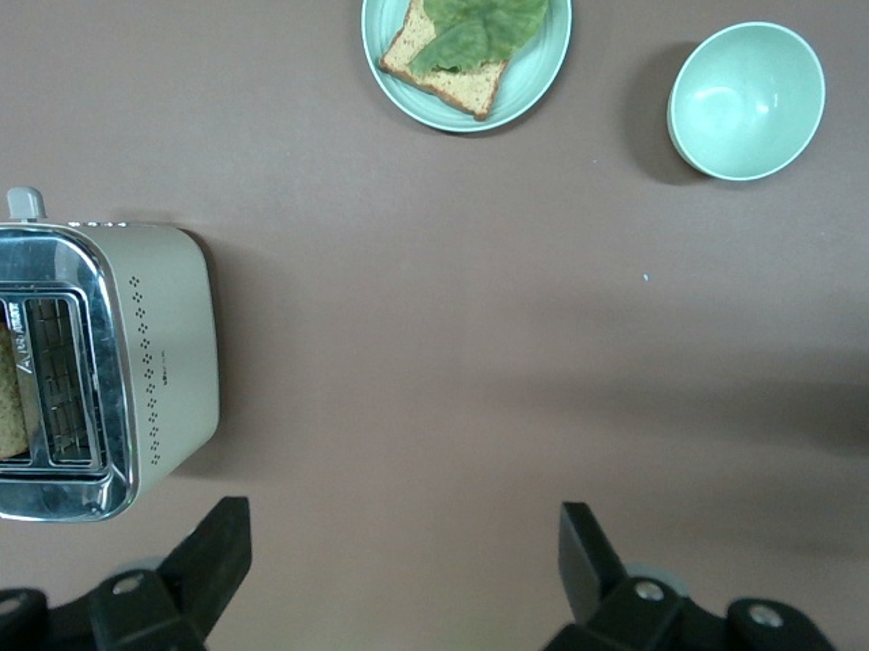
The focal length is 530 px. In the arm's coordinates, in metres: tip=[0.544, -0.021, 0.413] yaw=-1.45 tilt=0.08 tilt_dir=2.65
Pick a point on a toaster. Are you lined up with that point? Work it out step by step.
Toaster: pixel (109, 369)
Where the gripper would land: (446, 329)
Gap right in the image ≈ -0.265 m
Gap up in the image ≈ -0.002 m
Image right, in the arm's axes = (cos(yaw), sin(yaw)) = (cos(-1.45), sin(-1.45)) = (0.121, -0.993)
Image up, in the arm's axes = (-sin(yaw), cos(yaw)) = (0.993, 0.121)
Move = gap right × image right + gap up × image up = -0.265 × (0.121, -0.993) + (-0.002) × (0.993, 0.121) = (-0.034, 0.263) m
New position = tip + move = (0.544, -0.021) + (-0.034, 0.263) = (0.510, 0.242) m
Length of the move = √((-0.034)² + 0.263²) = 0.265 m
Lined up (within 0.02 m)? 0.265 ≥ 0.02, so no
